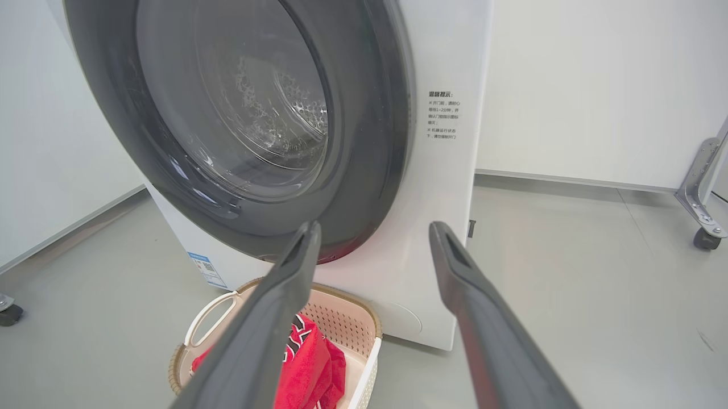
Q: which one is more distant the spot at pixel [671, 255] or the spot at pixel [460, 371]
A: the spot at pixel [671, 255]
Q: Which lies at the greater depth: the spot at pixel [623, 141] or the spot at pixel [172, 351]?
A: the spot at pixel [623, 141]
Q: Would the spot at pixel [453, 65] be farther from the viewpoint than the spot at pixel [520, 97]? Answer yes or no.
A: no
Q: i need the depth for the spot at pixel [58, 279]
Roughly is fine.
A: about 811 mm
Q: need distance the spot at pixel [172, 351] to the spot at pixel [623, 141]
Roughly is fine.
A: about 1224 mm
